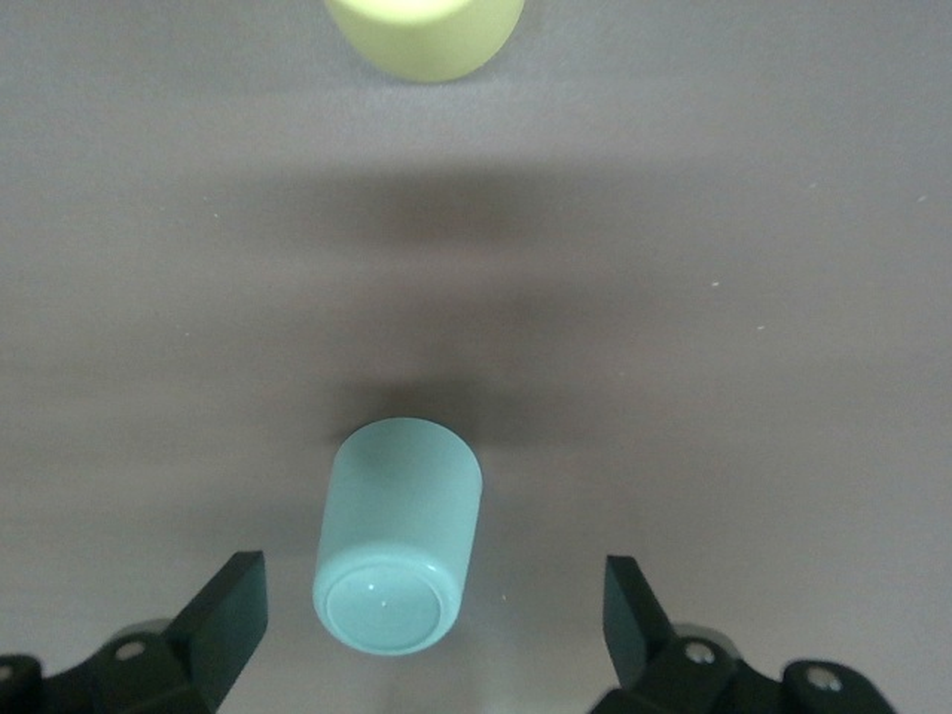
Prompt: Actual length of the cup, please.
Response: 4.0 inches

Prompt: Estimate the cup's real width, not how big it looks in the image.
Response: 2.4 inches

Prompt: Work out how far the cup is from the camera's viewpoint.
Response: 8.4 inches

